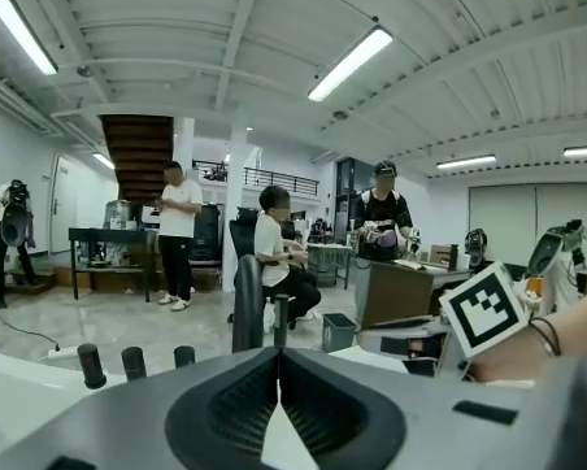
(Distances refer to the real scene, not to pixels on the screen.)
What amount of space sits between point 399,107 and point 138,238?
13.192 ft

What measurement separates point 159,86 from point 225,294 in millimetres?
3185

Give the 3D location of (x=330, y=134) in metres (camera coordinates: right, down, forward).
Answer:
(0.738, -1.967, 3.636)

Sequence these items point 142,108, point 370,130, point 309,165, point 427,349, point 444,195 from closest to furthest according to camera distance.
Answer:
point 427,349 → point 142,108 → point 370,130 → point 444,195 → point 309,165

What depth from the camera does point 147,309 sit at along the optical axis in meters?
1.758

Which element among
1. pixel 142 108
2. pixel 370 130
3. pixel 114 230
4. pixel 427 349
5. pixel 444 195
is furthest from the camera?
pixel 444 195

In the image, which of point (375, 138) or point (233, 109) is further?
point (375, 138)

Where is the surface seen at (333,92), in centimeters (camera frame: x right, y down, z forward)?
(58.3, -200.6, 246.0)

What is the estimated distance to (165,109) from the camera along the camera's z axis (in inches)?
91.69

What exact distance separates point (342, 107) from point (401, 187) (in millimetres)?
3795

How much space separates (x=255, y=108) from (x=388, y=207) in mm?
2653

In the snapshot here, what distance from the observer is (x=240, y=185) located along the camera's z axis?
9.385ft

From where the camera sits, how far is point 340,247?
353.9 centimetres

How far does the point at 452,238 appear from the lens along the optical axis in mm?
4465

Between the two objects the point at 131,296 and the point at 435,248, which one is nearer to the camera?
the point at 131,296

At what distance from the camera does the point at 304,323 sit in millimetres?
1944

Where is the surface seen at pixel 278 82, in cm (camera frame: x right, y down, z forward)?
(-15.2, -193.0, 215.3)

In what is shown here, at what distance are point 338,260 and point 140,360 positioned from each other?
11.985ft

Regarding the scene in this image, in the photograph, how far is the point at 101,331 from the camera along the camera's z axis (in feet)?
3.701

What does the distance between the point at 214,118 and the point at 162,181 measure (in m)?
1.955

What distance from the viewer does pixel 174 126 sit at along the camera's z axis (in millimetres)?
2958

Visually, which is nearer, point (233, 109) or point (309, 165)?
point (233, 109)

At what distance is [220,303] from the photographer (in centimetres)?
227.1
